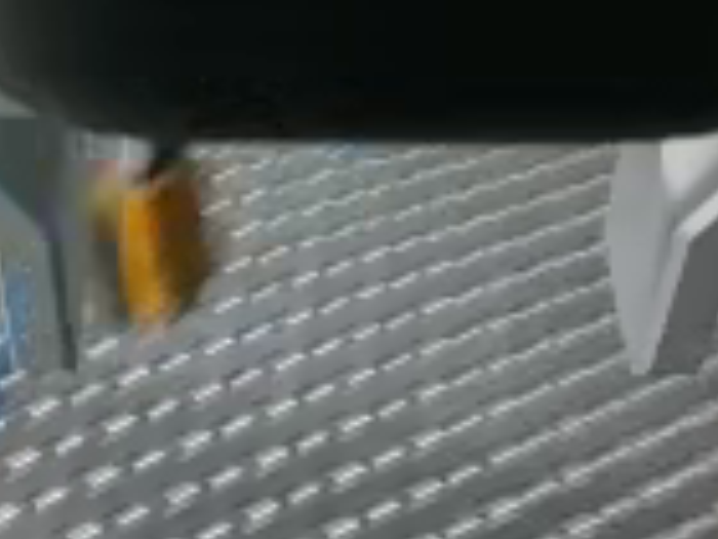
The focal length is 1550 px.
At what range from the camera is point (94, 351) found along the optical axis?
1.365 ft

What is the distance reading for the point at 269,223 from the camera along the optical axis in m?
0.482

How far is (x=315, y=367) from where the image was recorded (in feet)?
1.408

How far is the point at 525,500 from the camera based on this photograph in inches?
15.92

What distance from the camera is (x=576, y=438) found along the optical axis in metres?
0.427

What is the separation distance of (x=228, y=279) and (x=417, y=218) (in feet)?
0.245

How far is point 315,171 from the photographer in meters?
0.511

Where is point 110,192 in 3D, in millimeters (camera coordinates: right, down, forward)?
(-44, -14, 271)

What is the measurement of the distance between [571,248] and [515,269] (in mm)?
25

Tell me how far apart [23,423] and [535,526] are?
0.132 m

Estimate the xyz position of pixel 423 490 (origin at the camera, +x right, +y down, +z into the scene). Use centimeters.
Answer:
(1.6, 5.6, 39.9)

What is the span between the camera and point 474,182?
20.59 inches

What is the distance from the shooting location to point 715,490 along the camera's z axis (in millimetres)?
421

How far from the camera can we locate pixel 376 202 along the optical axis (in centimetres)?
50.3

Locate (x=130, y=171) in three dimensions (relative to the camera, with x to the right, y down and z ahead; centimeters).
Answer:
(-4.0, -1.7, 27.1)
